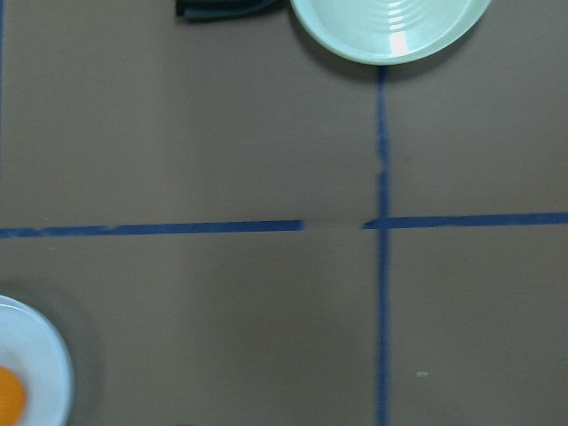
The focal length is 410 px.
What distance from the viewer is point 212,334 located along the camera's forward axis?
0.387 metres

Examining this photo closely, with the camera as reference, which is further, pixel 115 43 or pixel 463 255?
pixel 115 43

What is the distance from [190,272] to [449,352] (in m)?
0.245

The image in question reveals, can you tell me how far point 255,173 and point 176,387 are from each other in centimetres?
21.6

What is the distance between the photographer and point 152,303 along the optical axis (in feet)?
1.301

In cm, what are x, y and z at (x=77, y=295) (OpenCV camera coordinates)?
(-20.6, 8.3, 40.7)

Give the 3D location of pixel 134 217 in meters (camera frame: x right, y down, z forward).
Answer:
(-0.148, 0.006, 0.404)

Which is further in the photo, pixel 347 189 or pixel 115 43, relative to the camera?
pixel 115 43

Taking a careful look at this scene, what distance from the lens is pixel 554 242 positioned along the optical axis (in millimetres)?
352

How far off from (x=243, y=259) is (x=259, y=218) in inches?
1.63

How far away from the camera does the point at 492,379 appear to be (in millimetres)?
352

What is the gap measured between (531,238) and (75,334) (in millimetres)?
434

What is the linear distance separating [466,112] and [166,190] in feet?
0.947

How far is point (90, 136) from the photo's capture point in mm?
415

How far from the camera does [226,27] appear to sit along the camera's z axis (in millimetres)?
403

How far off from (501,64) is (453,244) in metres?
0.167

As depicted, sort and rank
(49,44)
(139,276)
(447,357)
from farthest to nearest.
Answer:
(49,44)
(139,276)
(447,357)

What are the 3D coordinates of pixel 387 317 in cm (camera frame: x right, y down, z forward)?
(9.1, 9.4, 36.6)

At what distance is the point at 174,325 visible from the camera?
15.45 inches

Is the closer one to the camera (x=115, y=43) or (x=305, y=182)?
(x=305, y=182)

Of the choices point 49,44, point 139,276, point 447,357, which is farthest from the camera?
point 49,44

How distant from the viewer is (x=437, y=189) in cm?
36.7

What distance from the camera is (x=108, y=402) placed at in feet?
1.299
